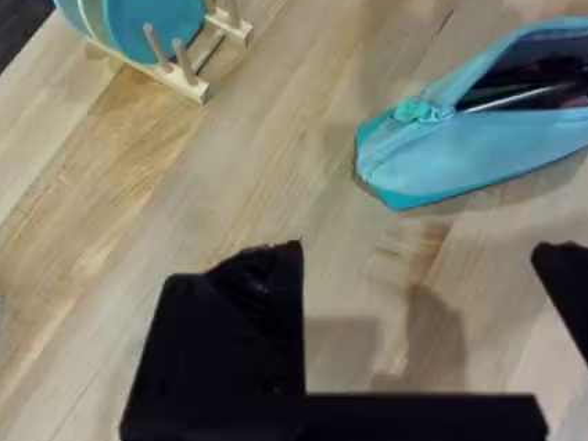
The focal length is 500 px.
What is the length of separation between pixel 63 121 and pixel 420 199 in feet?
1.016

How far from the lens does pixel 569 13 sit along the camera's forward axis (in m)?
0.462

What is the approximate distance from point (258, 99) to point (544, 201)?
25.8 cm

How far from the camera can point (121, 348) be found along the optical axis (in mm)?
391

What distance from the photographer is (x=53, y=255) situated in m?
0.410

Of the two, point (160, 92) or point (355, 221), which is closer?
point (355, 221)

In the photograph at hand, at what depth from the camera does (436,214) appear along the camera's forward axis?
415 mm

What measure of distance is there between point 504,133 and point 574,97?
0.311 feet

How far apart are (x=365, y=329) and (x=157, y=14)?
29.6cm

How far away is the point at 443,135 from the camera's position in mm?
343

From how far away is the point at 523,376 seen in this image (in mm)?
382

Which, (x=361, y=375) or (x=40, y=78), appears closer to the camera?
(x=361, y=375)

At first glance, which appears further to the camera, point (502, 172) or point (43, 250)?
point (43, 250)

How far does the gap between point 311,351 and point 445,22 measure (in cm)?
31.8

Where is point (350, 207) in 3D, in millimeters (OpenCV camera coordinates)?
(47, -11, 417)

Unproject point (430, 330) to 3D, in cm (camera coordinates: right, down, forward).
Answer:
(10.7, 8.6, 39.2)

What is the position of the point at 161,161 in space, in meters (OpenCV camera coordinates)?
(-0.112, -0.050, 0.429)

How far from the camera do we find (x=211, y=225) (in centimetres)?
41.5

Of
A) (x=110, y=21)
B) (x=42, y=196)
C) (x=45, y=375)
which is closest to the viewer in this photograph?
(x=110, y=21)

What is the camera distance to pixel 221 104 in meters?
0.442

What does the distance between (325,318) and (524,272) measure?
0.165 metres

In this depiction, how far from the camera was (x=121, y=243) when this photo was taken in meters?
0.412

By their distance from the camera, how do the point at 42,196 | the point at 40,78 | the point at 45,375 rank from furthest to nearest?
the point at 40,78
the point at 42,196
the point at 45,375
